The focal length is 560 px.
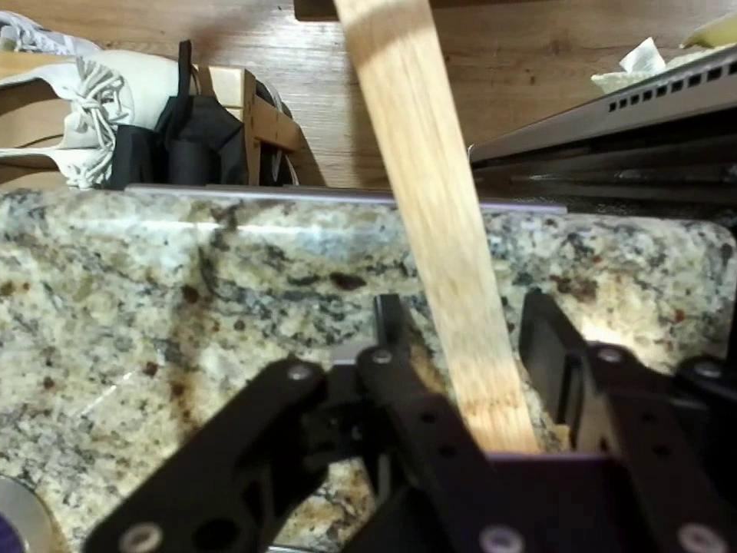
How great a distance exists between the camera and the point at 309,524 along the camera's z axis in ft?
0.606

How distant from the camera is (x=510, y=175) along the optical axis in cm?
51.1

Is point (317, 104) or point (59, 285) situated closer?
point (59, 285)

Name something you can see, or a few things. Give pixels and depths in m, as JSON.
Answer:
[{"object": "slim tan wooden spoon", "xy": [441, 207], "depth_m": 0.154}]

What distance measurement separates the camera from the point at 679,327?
17.1 cm

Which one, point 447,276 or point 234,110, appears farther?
point 234,110

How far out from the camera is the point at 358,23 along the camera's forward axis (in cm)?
14.3

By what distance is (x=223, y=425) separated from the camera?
101 mm

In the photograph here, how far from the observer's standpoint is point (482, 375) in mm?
164

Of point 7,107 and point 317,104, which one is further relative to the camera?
point 317,104

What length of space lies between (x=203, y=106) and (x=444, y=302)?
44.8 cm

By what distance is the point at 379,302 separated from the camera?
0.161 m

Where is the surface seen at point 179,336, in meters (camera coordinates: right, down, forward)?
(-0.060, 0.019, 0.177)

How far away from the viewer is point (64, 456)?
7.25 inches

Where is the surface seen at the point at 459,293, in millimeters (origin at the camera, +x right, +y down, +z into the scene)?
(26, 5, 159)

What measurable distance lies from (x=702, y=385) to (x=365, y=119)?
0.952 m

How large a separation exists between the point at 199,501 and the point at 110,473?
0.397ft

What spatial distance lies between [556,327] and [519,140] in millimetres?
371
